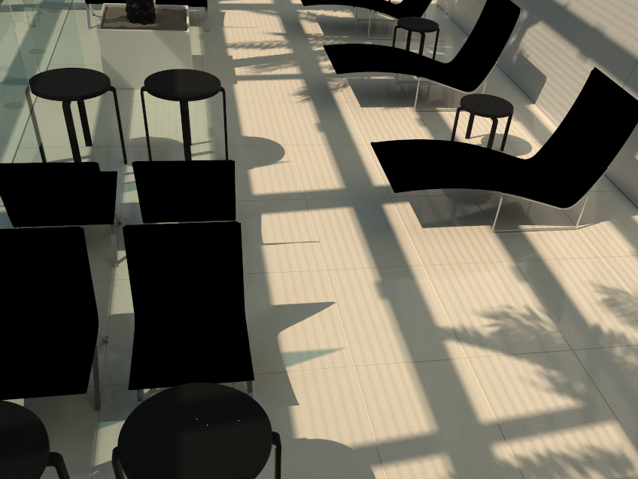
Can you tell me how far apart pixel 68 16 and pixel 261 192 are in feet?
11.0

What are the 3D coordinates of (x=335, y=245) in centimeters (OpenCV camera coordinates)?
(14, 6, 565)

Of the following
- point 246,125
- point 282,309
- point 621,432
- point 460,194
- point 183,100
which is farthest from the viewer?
point 246,125

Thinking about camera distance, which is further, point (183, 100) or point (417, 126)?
point (417, 126)

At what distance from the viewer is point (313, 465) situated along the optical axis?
3674 millimetres

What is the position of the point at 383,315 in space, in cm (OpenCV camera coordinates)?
(48, 57, 488)

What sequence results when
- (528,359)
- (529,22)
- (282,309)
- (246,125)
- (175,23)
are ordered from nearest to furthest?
(528,359)
(282,309)
(246,125)
(175,23)
(529,22)

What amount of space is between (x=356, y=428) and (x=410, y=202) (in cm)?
292

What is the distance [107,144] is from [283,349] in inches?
139

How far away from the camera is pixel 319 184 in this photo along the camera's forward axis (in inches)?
258

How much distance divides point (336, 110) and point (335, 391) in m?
4.59

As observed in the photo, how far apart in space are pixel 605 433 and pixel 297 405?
6.51ft

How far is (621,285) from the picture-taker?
5393 millimetres

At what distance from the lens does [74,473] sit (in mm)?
3555

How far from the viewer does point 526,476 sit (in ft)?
12.1

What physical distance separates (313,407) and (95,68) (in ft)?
20.2

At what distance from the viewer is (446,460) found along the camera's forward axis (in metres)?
3.75

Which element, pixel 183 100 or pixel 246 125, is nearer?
pixel 183 100

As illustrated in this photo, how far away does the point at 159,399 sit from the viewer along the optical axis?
120 inches

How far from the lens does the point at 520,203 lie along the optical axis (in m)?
6.46

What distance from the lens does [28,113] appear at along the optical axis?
548 centimetres

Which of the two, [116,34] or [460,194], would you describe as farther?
[116,34]

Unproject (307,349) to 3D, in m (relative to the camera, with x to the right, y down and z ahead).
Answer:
(-0.08, 0.76, 4.53)
